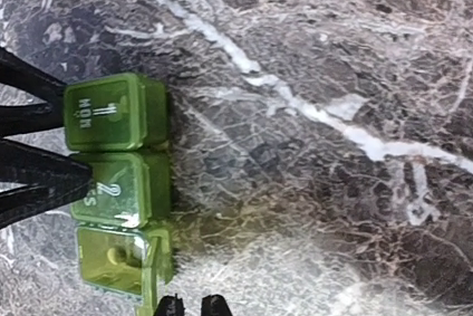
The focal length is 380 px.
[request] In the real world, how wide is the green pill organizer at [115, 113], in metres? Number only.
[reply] 0.03
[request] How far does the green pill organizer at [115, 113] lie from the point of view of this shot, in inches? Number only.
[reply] 6
